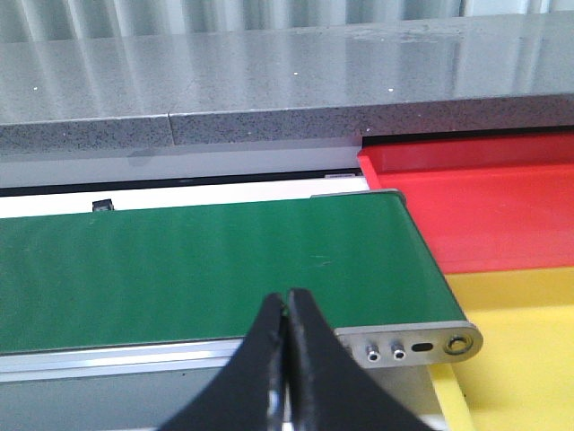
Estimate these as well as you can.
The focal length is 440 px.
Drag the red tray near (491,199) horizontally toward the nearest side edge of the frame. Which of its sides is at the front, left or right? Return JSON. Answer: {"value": "right"}
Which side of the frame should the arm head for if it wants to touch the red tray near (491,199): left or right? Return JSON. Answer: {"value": "right"}
